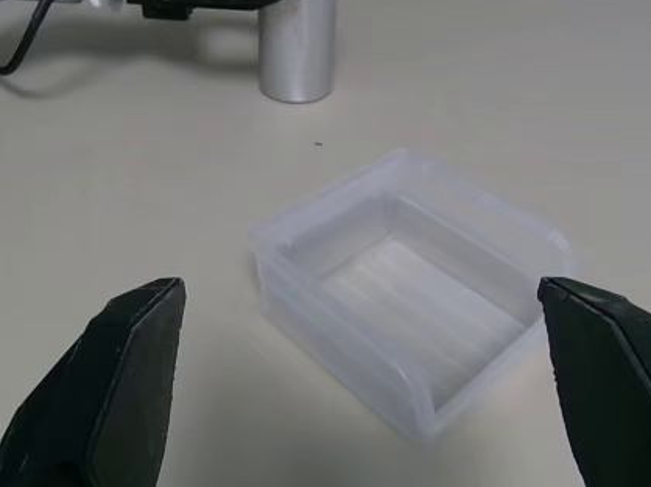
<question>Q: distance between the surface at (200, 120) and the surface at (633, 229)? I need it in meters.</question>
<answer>About 0.294 m, straight-line.</answer>
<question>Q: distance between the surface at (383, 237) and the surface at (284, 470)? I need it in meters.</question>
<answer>About 0.142 m, straight-line.</answer>
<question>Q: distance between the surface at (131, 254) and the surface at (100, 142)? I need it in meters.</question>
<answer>About 0.128 m, straight-line.</answer>
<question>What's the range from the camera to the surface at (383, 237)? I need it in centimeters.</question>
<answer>Looks like 32.6 cm.</answer>
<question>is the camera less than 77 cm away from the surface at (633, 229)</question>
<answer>Yes</answer>
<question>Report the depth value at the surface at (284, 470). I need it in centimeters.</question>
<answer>Close to 22.5 cm.</answer>
